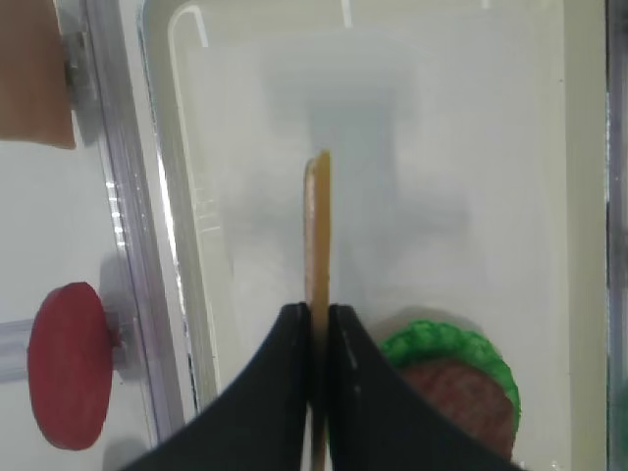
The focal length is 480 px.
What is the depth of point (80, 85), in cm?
26.2
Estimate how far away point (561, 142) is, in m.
0.295
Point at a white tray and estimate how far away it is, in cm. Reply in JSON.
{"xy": [456, 110], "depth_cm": 28.8}
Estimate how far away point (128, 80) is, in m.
0.265
